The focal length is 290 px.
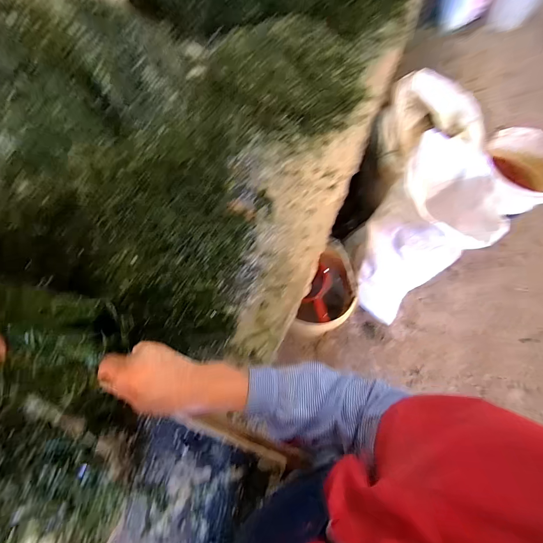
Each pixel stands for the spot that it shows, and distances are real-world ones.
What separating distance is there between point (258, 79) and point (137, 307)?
59.3 centimetres

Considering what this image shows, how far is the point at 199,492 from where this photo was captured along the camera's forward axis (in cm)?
40.2

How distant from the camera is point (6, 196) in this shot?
1.771ft

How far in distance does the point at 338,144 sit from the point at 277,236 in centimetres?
28.1

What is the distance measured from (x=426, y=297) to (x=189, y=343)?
1259 mm

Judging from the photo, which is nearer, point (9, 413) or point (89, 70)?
point (9, 413)

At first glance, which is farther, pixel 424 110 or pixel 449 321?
pixel 449 321

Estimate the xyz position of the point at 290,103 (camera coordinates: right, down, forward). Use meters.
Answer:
(0.046, -0.413, 0.704)

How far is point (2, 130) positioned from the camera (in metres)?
0.51

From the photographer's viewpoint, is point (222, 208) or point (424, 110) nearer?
point (222, 208)

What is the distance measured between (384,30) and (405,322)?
3.747 feet

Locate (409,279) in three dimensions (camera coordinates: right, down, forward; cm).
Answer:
(52.9, 3.1, 109.9)

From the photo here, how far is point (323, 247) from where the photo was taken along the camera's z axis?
2.090 feet

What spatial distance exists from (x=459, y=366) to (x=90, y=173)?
1488 mm

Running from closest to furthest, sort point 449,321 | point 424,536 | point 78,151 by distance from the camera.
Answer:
point 424,536 → point 78,151 → point 449,321

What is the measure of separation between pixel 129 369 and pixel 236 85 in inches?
27.26

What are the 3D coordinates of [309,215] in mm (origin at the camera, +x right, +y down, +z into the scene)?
(84, -123, 629)

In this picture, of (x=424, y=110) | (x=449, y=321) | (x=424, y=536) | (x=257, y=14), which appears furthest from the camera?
(x=449, y=321)

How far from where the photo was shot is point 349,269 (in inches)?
36.76

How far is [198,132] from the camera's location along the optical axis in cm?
72.3

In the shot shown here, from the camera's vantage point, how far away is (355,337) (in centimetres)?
129.3

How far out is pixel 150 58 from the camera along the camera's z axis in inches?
27.04

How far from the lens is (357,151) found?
0.72m
